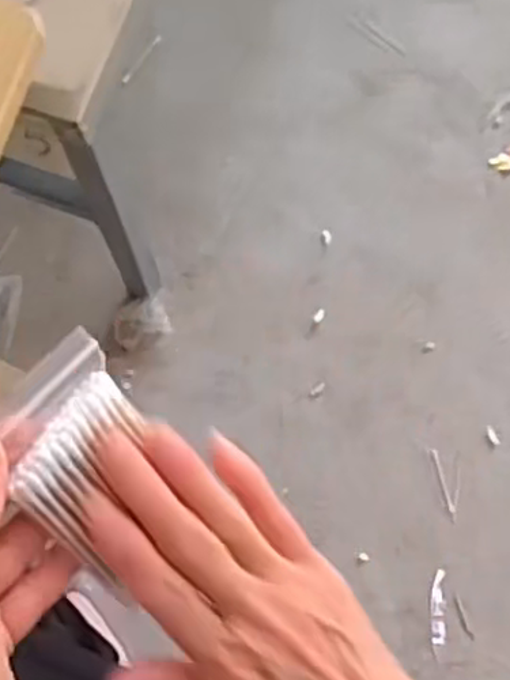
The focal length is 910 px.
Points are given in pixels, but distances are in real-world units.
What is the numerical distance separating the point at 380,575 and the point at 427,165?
45.7 cm

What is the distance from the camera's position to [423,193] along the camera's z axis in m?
1.046

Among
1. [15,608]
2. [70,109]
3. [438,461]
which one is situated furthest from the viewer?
[438,461]

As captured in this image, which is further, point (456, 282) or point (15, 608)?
point (456, 282)

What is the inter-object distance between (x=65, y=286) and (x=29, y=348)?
86 millimetres

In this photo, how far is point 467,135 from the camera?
1063 mm

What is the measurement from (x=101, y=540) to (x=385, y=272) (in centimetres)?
74.0

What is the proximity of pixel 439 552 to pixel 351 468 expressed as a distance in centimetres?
12.7

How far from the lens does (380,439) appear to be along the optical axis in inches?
38.33

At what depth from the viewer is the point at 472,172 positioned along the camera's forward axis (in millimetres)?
1051

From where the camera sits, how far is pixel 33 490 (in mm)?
315

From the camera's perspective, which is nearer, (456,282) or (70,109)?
(70,109)

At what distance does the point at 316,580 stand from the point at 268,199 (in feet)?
2.378

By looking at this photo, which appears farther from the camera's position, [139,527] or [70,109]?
[70,109]

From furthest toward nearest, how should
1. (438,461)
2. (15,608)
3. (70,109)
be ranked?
(438,461) → (70,109) → (15,608)

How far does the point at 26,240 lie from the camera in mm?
1063

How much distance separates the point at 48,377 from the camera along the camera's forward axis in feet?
1.066

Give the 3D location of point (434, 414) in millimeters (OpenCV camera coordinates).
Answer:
(191, 81, 980)

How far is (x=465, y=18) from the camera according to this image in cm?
108.7

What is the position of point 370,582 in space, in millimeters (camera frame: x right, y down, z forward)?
(120, 253, 925)

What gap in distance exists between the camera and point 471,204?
1.037 m

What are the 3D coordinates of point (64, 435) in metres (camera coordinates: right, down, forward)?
(-0.068, 0.034, 0.319)

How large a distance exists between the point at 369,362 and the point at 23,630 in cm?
71.8
